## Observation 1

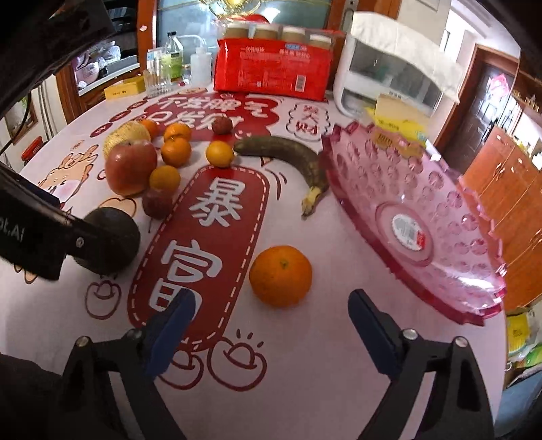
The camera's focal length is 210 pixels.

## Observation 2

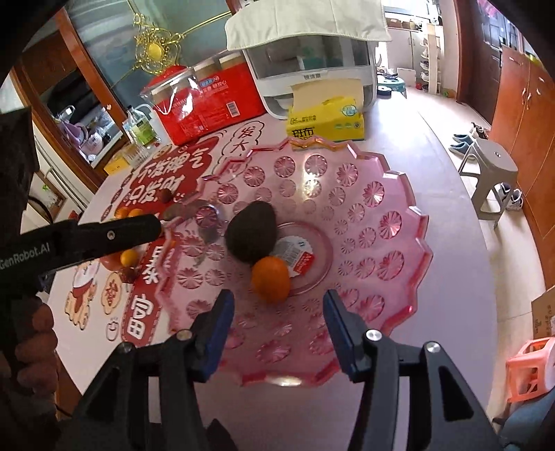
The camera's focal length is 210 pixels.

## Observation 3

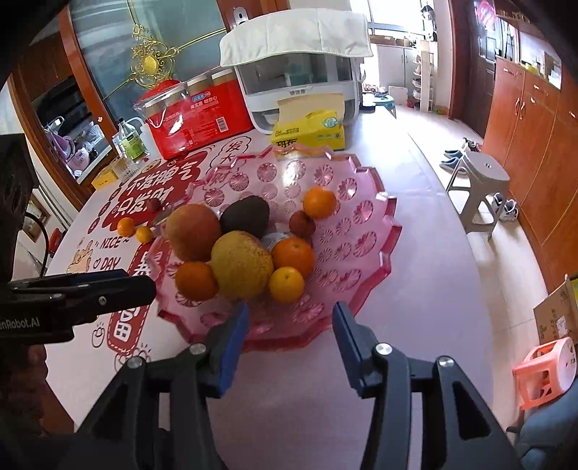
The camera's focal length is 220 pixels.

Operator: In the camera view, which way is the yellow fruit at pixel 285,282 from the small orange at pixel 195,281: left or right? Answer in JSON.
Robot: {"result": "right"}
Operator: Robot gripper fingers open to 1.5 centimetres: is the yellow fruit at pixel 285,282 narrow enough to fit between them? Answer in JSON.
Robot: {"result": false}
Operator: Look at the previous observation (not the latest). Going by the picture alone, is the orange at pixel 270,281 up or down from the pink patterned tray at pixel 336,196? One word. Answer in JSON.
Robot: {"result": "down"}
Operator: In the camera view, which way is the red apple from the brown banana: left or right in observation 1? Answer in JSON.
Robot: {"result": "left"}
